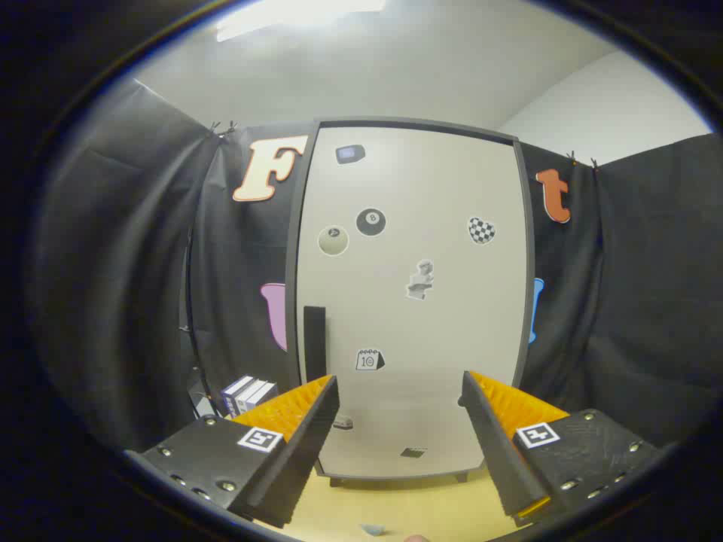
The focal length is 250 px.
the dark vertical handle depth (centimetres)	32.1
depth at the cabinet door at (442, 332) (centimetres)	33.1
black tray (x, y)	not in this picture
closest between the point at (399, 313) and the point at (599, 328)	point at (399, 313)
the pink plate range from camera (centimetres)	not in the image
